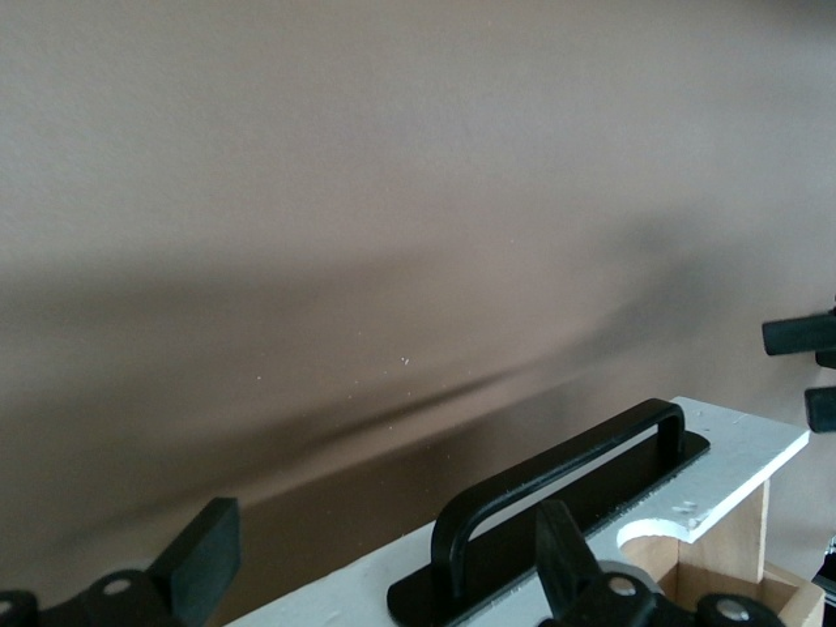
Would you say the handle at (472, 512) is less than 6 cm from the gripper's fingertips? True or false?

True.

